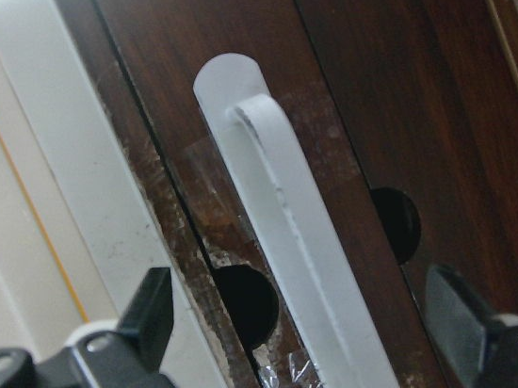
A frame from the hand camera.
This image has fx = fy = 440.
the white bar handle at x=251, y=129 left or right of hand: left
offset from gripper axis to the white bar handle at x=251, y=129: 17 mm left, 49 mm up
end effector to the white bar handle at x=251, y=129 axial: 8 mm
